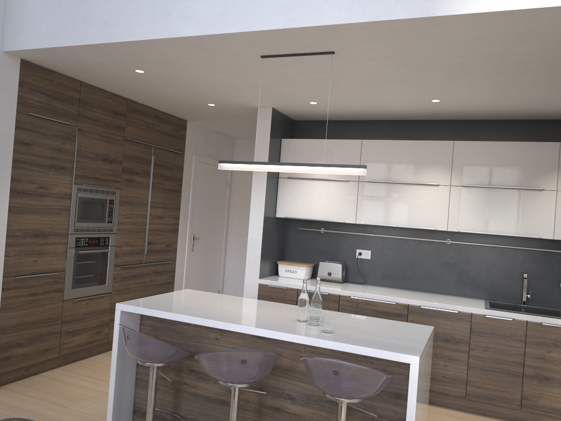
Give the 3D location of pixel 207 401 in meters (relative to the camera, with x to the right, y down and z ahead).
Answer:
(-0.45, 1.18, 2.99)

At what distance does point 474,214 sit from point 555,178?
69 centimetres

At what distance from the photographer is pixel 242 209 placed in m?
6.75

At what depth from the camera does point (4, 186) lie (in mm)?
3593

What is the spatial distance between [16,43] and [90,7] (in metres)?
0.69

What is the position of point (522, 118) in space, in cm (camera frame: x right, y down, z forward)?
(215, -82, 431)

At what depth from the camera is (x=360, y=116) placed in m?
4.76

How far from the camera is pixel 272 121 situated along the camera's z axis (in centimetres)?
468

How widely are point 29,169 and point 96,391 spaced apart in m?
1.81

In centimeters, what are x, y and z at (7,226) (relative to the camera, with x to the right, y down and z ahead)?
(-205, 12, 364)

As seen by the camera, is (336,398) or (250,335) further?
(250,335)

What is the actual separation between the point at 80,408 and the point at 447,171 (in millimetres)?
3488

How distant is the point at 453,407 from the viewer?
3977 mm

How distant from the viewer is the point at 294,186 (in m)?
4.84

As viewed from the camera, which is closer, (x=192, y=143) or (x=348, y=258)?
(x=348, y=258)

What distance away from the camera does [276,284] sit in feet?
15.0

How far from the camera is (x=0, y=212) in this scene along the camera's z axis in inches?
141

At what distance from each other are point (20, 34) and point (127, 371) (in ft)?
8.08

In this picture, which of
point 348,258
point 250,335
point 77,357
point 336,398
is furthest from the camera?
point 348,258

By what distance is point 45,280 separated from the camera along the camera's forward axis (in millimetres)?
3998

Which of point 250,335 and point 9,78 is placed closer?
point 250,335

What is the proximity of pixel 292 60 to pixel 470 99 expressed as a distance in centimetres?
156

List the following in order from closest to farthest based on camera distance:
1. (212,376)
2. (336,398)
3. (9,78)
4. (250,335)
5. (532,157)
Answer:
(336,398)
(212,376)
(250,335)
(9,78)
(532,157)
